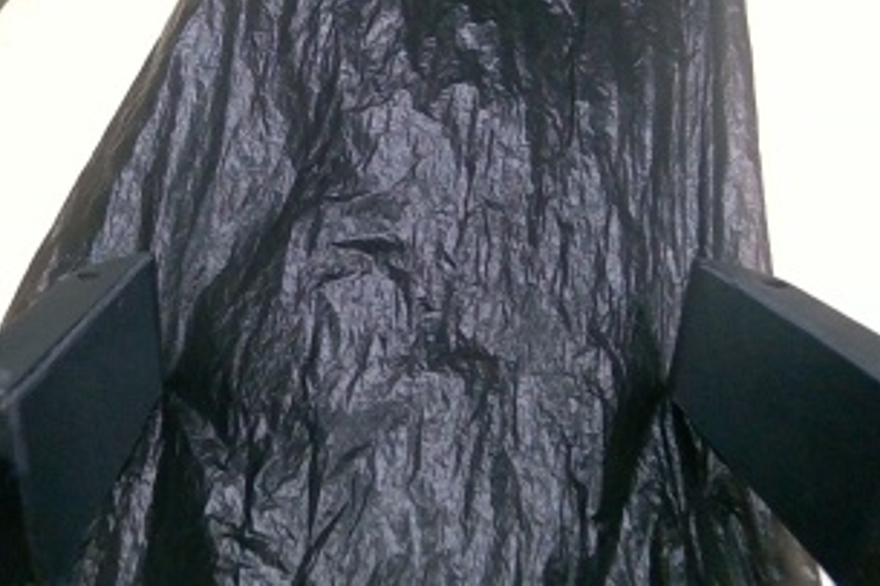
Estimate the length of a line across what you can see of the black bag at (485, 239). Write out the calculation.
Real span ≈ 12.2 cm
Opposite edges: (44, 239), (766, 239)
Span in pixels = 766 − 44 = 722 px
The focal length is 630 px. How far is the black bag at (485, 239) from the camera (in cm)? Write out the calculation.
Depth = focal length × real span / span in pixels = 630 × 12.2 / 722 = 10.6 cm
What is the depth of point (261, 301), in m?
0.094
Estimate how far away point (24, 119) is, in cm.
12.7
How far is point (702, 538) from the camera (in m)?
0.079
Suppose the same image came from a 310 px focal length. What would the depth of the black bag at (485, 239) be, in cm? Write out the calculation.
Depth = focal length × real span / span in pixels = 310 × 12.2 / 722 = 5.2 cm
